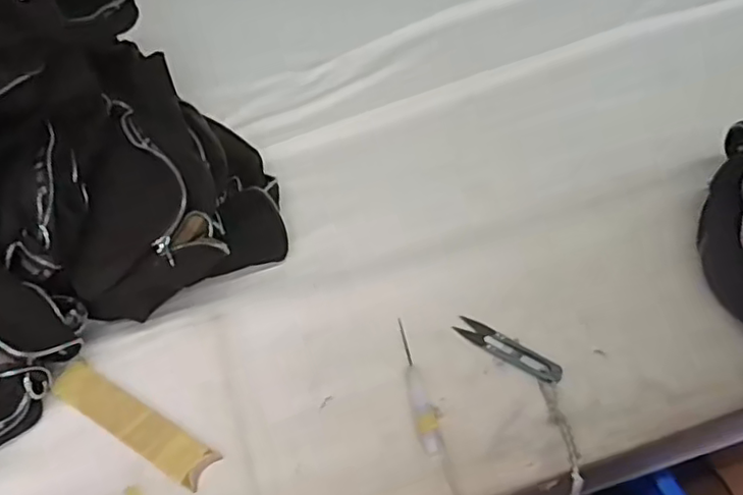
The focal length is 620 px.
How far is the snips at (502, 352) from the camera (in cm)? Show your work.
Edges: (459, 319), (562, 375)
Physical size: about 10.6 cm
Apparent size = sqrt((562 - 459)^2 + (375 - 319)^2) = 117 px
Depth = focal length * physical size / apparent size = 620 * 10.6 / 117 = 56.2 cm
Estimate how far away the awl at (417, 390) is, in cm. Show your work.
Edges: (401, 321), (435, 455)
Physical size: about 12.1 cm
Apparent size = sqrt((435 - 401)^2 + (455 - 321)^2) = 138 px
Depth = focal length * physical size / apparent size = 620 * 12.1 / 138 = 54.4 cm
